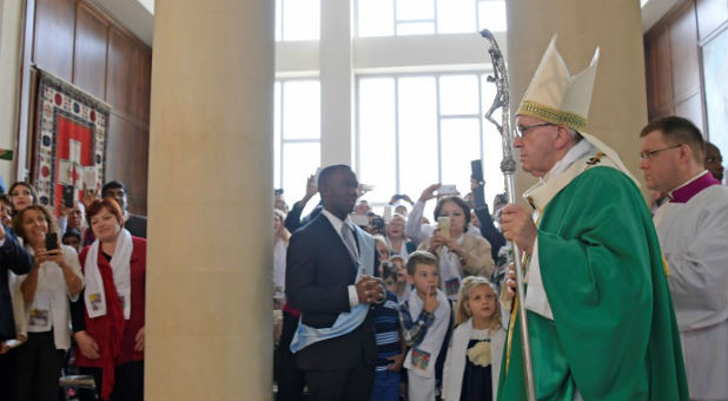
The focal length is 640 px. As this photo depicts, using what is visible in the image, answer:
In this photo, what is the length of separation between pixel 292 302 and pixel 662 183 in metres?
1.81

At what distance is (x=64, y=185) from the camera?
8.33m

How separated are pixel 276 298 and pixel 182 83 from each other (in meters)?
2.05

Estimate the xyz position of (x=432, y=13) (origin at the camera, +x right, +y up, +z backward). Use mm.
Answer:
(1376, 3727, -12805)

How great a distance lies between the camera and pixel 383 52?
40.2 feet

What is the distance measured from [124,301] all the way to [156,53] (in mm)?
1446

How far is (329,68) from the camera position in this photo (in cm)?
1190

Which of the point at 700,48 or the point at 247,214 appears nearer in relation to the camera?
the point at 247,214

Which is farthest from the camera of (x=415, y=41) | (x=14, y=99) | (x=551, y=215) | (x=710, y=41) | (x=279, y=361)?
(x=415, y=41)

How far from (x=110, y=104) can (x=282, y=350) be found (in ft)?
23.9

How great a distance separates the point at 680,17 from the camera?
1016cm

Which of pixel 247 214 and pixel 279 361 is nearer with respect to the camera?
pixel 247 214

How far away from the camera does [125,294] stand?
3740 millimetres

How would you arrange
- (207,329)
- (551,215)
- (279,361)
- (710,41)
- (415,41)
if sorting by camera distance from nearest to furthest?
(551,215), (207,329), (279,361), (710,41), (415,41)

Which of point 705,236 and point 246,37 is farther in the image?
point 246,37

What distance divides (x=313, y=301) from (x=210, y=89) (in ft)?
3.88

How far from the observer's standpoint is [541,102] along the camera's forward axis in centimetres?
215

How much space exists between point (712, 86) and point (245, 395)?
28.0 ft

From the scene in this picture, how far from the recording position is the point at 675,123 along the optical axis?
8.55 ft

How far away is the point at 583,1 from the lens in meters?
3.22

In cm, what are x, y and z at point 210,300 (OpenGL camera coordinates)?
(-74, -48, -310)

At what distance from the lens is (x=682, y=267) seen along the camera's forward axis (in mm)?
2406

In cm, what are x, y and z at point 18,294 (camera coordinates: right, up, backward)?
(-211, -57, -392)
